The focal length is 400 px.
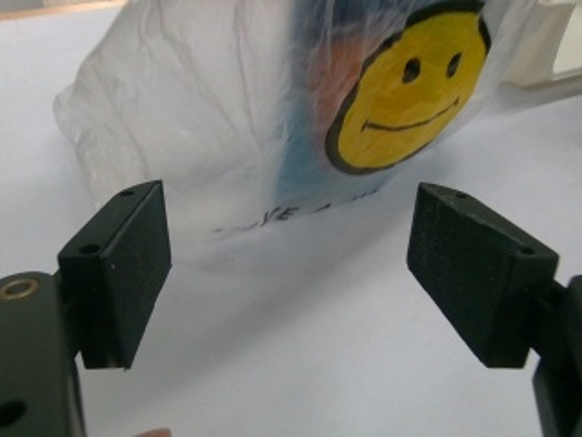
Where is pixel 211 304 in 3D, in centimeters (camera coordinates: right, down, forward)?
(-4.1, 4.5, 20.2)

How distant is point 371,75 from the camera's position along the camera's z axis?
0.171 meters

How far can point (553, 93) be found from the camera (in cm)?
39.1

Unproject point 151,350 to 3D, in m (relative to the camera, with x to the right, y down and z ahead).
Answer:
(-0.066, 0.063, 0.183)

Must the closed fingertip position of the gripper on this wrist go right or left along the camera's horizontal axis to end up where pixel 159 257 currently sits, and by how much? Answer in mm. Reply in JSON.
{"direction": "left", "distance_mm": 32}

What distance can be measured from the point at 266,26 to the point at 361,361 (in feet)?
0.506

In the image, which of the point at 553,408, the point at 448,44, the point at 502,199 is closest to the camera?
the point at 553,408

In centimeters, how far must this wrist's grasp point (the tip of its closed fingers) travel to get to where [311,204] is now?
12.8

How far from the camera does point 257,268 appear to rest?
22.0 cm

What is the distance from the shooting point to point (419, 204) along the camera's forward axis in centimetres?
11.4

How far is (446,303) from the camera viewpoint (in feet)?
0.323

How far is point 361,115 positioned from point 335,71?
0.030 metres

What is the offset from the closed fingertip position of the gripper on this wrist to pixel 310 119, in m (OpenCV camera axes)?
(0.011, -0.039, 0.065)

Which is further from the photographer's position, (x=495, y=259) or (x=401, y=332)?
(x=401, y=332)

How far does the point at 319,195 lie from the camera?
22.7 centimetres

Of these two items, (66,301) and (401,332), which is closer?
(66,301)

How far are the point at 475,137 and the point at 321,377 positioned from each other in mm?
242

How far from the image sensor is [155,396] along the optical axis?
17.0cm

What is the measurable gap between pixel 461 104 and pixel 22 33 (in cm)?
37.5

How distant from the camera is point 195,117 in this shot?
6.46 inches

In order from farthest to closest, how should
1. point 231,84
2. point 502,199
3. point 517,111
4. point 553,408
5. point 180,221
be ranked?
point 517,111, point 502,199, point 180,221, point 231,84, point 553,408

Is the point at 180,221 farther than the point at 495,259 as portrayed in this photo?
Yes

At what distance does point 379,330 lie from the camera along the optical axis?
20.7 centimetres

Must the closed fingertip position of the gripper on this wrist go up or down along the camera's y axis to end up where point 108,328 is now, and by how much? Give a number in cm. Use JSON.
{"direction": "down", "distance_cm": 2.7}

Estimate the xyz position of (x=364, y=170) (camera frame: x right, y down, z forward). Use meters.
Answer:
(0.040, -0.026, 0.219)

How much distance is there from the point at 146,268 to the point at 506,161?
30.4 centimetres

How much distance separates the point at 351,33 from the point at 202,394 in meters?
0.163
